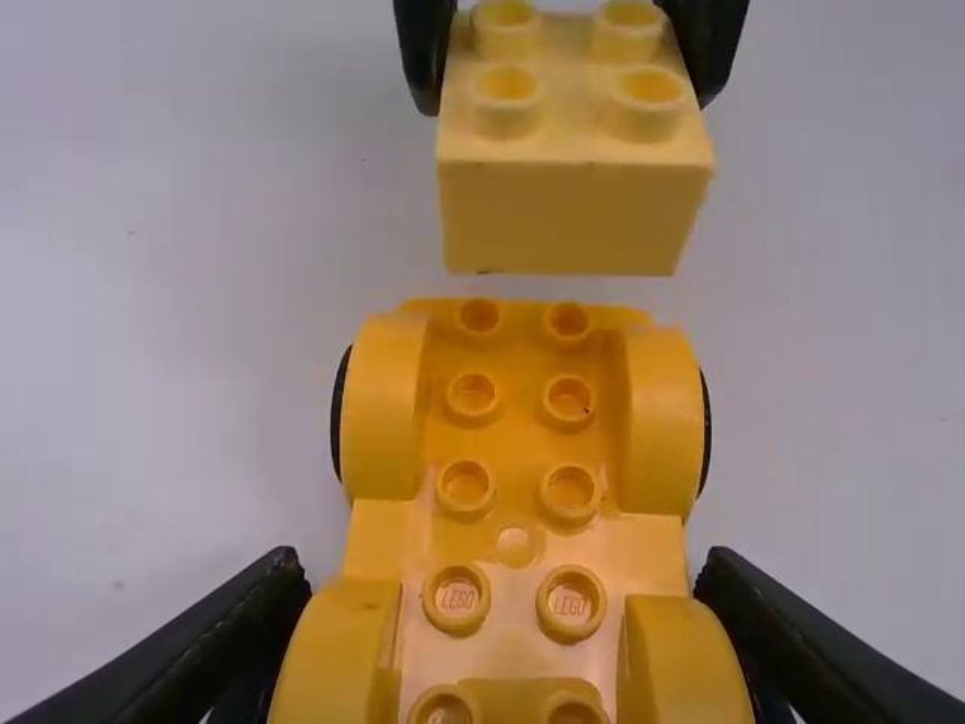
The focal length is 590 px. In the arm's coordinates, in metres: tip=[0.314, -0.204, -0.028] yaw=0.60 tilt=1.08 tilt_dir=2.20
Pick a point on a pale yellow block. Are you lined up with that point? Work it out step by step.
Pale yellow block: at (566, 219)
Going straight down, the gripper lands at: (498, 581)
Offset right in the picture ≈ 0.011 m
Offset up in the picture ≈ 0.030 m
Picture right, in the arm's axes = (cos(yaw), sin(yaw)) = (cos(0.60), sin(0.60)) = (0.825, 0.565)
Picture up, in the arm's axes = (-sin(yaw), cos(yaw)) = (-0.565, 0.825)
Move = offset right × picture right + offset up × picture up = 0.011 × (0.825, 0.565) + 0.030 × (-0.565, 0.825) = (-0.008, 0.031) m
New position = tip + move = (0.314, -0.204) + (-0.008, 0.031) = (0.306, -0.173) m
Length of the move = √((-0.008)² + 0.031²) = 0.032 m
Lined up (within 0.02 m)? 0.032 ≥ 0.02, so no
